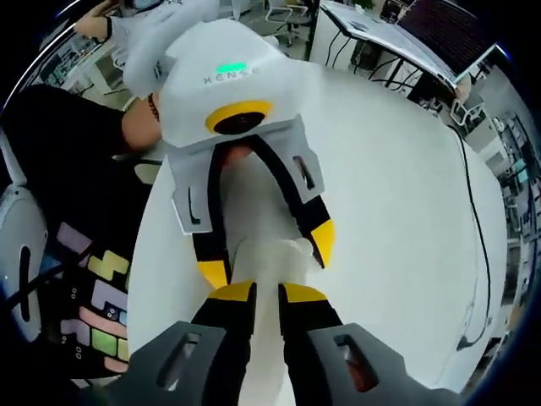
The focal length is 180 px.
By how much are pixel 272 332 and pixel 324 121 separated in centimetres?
24.4

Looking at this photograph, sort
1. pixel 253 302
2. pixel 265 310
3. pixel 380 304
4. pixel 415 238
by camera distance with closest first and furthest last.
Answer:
pixel 253 302 → pixel 265 310 → pixel 380 304 → pixel 415 238

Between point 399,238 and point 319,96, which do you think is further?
point 319,96

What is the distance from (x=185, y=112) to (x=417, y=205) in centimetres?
26.6

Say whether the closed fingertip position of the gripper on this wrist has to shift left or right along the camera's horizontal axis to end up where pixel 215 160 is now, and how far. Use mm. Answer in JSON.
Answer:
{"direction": "left", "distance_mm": 48}

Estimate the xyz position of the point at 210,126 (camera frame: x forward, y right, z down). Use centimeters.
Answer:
(6.5, -2.4, -3.1)

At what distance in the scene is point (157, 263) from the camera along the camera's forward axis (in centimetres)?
15.0

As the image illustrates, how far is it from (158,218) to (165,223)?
0.011 metres

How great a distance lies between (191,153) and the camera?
10.6 cm

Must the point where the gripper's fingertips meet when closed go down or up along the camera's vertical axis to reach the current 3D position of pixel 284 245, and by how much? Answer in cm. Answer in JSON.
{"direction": "up", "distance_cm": 2.1}

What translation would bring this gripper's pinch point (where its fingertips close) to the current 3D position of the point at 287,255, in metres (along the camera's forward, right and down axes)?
(0.009, 0.004, -0.014)

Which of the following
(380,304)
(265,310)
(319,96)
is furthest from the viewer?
(319,96)

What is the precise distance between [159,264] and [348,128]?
0.282 meters

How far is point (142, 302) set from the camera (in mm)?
135

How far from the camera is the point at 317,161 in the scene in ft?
0.419

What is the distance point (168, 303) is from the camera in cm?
13.8

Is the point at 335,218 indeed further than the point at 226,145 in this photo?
Yes

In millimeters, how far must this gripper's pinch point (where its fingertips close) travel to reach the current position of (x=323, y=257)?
41

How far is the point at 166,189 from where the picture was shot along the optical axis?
0.574 feet

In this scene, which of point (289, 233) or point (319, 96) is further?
point (319, 96)

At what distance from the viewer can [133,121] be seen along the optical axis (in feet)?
0.686

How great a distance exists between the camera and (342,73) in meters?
0.261

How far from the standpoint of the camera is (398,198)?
0.593ft

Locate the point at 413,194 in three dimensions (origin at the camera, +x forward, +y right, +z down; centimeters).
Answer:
(18.4, 19.9, -1.2)

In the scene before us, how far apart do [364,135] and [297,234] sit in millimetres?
168

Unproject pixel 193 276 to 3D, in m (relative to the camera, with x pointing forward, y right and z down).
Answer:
(0.149, -0.070, 0.070)
